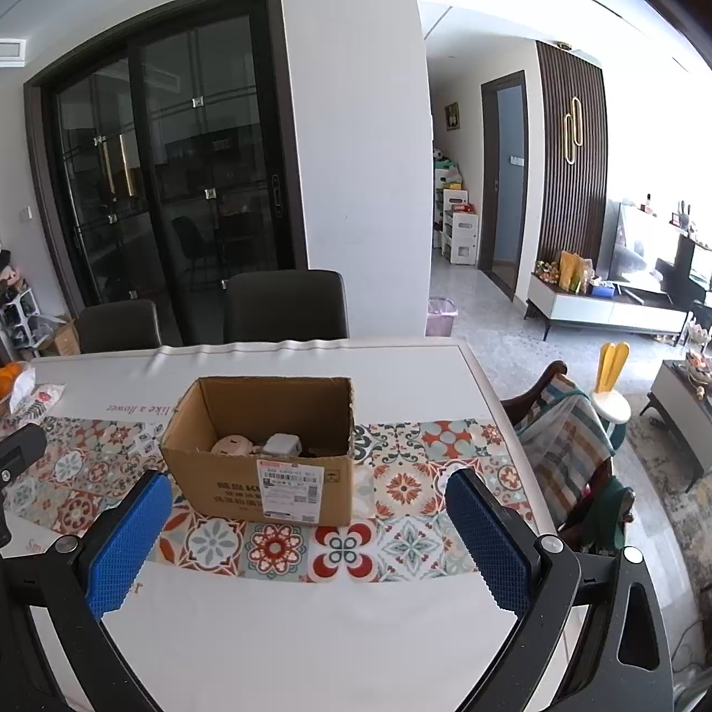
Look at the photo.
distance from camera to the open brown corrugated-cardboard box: 38.0 cm
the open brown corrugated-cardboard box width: 20.5 cm
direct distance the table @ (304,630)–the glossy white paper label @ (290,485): 18.7 cm
